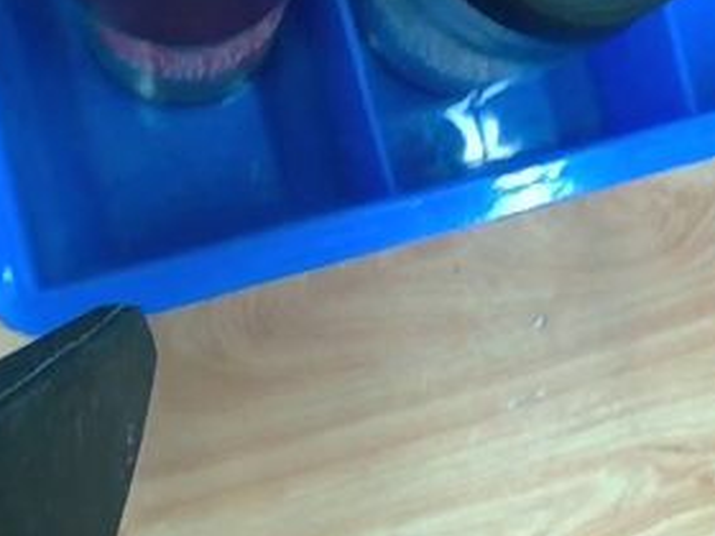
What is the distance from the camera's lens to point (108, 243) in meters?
0.312

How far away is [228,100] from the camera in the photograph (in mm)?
315

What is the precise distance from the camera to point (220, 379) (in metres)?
0.321

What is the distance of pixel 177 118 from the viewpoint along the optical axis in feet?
1.028

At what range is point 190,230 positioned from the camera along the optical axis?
0.316 meters

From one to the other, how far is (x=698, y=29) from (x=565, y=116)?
5.4cm

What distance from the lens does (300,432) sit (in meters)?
0.326

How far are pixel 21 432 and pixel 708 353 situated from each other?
27.5 centimetres

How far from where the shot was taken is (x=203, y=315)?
32.0 cm

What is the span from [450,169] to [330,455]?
91 mm

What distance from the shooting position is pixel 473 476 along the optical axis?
1.097ft

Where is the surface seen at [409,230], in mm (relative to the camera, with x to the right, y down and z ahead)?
(12, -8, 241)

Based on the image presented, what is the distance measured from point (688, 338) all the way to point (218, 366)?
147mm

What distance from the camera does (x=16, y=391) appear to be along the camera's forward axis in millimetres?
115

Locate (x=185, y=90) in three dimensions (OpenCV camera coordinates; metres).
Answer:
(-0.042, -0.044, 0.278)

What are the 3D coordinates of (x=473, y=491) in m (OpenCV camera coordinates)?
(0.036, 0.067, 0.334)
